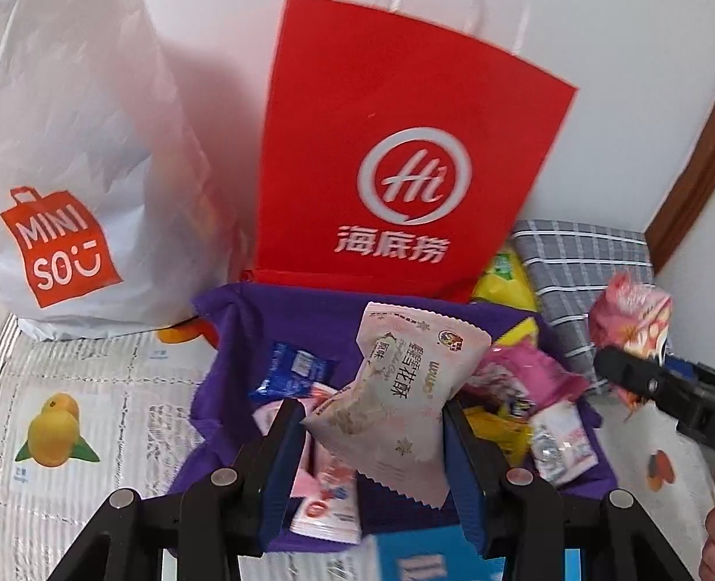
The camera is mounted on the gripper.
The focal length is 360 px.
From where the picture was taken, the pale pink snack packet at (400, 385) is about 4.2 inches away.
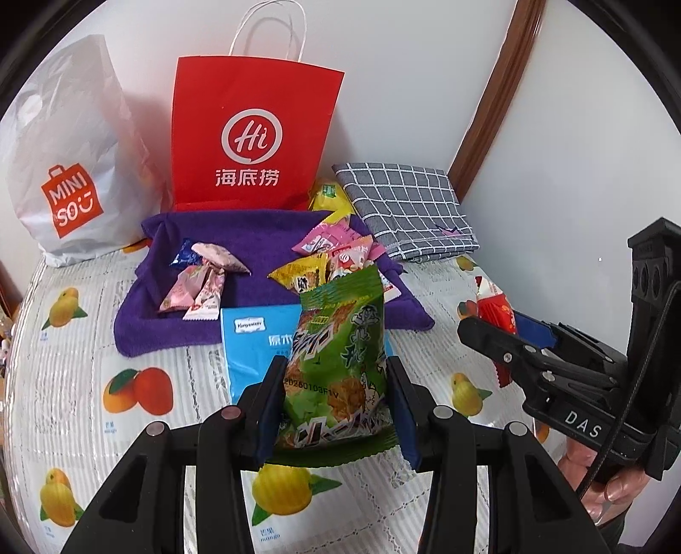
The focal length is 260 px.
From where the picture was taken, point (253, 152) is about 12.3 inches away.
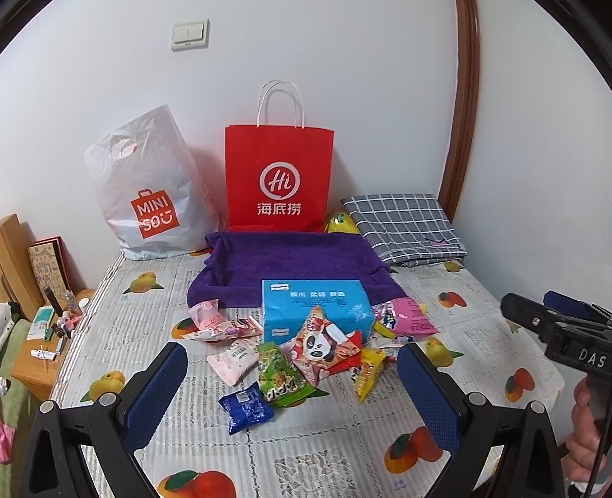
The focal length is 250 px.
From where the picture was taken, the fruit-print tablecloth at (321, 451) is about 8.1 inches away.
